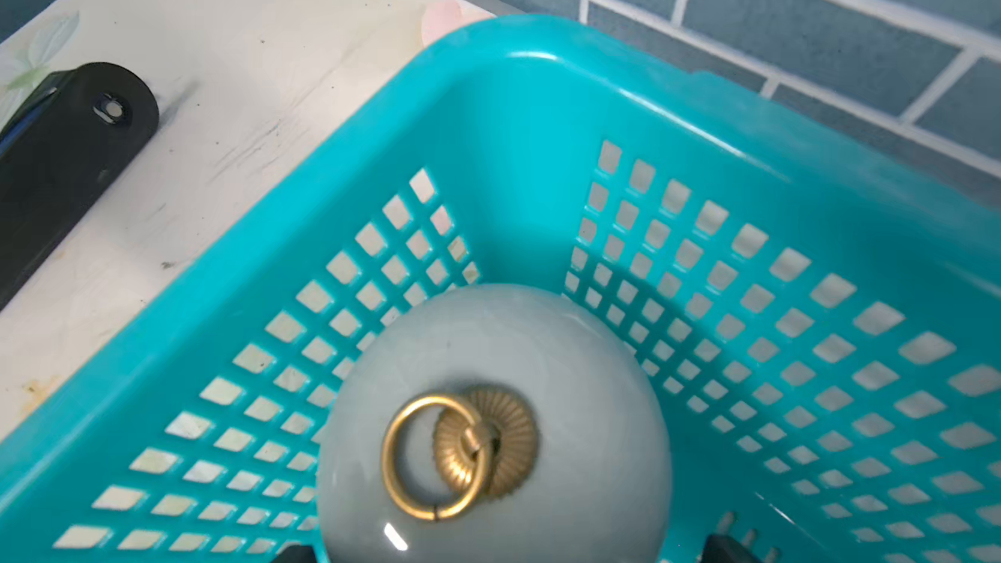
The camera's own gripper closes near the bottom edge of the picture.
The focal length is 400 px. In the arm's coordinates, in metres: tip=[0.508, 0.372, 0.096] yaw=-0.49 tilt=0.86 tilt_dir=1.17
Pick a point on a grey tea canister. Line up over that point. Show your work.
Grey tea canister: at (490, 452)
Spot straight below the gripper: (497, 552)
Offset right in the image ≈ 0.002 m
Offset up in the image ≈ 0.018 m
Image right, in the arm's axes = (cos(yaw), sin(yaw)) = (cos(-0.49), sin(-0.49)) = (0.882, -0.471)
Image up, in the arm's axes = (-sin(yaw), cos(yaw)) = (0.471, 0.882)
Move = offset right × image right + offset up × image up = 0.002 × (0.882, -0.471) + 0.018 × (0.471, 0.882) = (0.010, 0.015) m
Target = tip + move = (0.508, 0.372) + (0.010, 0.015) = (0.518, 0.387) m
Distance to move = √(0.010² + 0.015²) = 0.018 m
Already lined up (within 0.02 m)? 0.018 < 0.02, so yes
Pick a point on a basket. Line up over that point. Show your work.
Basket: at (541, 78)
Spot straight below the gripper: (497, 552)
Offset right in the image ≈ 0.015 m
Offset up in the image ≈ 0.109 m
Image right, in the arm's axes = (cos(yaw), sin(yaw)) = (cos(-0.49), sin(-0.49)) = (0.882, -0.471)
Image up, in the arm's axes = (-sin(yaw), cos(yaw)) = (0.471, 0.882)
Move = offset right × image right + offset up × image up = 0.015 × (0.882, -0.471) + 0.109 × (0.471, 0.882) = (0.065, 0.089) m
Target = tip + move = (0.508, 0.372) + (0.065, 0.089) = (0.573, 0.461) m
Distance to move = √(0.065² + 0.089²) = 0.110 m
Already lined up (within 0.02 m)? 0.110 ≥ 0.02, so no
